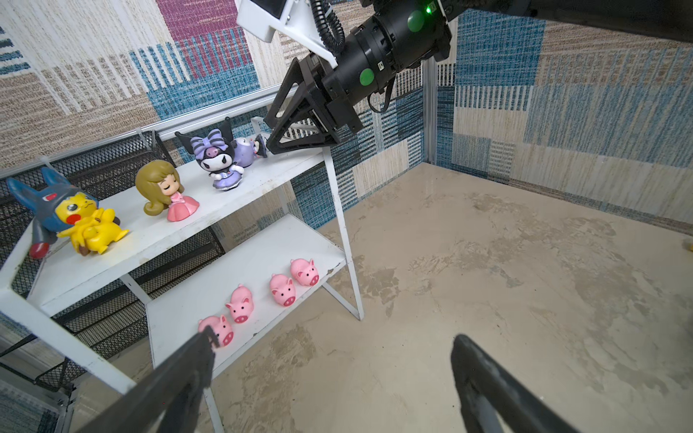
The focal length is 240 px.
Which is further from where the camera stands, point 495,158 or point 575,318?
point 495,158

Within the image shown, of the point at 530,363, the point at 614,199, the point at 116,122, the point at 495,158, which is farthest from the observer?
the point at 495,158

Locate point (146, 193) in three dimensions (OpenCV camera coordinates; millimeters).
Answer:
(-166, -12, 217)

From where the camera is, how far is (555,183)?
66.5 cm

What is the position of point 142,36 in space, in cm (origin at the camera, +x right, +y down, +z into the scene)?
(-32.6, -27.7, 41.7)

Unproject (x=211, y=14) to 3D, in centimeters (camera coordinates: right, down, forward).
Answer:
(-22.7, -34.2, 45.6)

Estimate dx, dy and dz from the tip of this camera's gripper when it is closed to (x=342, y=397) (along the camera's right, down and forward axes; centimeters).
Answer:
(1.6, 23.0, 29.2)

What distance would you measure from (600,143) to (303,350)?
30.93 inches

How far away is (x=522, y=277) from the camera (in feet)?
1.565

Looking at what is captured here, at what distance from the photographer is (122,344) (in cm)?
54.6

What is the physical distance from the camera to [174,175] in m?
0.234

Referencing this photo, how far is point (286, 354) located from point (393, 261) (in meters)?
0.298

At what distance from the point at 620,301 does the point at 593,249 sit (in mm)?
121

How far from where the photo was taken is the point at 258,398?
411 millimetres

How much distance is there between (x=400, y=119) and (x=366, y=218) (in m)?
0.353

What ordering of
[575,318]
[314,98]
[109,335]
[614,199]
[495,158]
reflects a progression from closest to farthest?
[314,98], [575,318], [109,335], [614,199], [495,158]

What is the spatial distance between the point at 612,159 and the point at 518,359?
20.08 inches

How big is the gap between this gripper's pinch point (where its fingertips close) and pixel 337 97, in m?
0.199

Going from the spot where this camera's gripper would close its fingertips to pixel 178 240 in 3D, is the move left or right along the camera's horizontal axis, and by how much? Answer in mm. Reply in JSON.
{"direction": "left", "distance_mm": 141}

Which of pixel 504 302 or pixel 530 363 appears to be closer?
pixel 530 363

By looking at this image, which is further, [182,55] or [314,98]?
[182,55]

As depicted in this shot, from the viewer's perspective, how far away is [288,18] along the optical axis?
0.201 meters

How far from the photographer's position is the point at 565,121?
0.591m

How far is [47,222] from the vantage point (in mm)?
188

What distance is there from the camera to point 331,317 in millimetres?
499

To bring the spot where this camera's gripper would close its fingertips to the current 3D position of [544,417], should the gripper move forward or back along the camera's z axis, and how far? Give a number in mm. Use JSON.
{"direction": "back", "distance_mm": 37}

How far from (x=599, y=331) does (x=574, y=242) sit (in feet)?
0.657
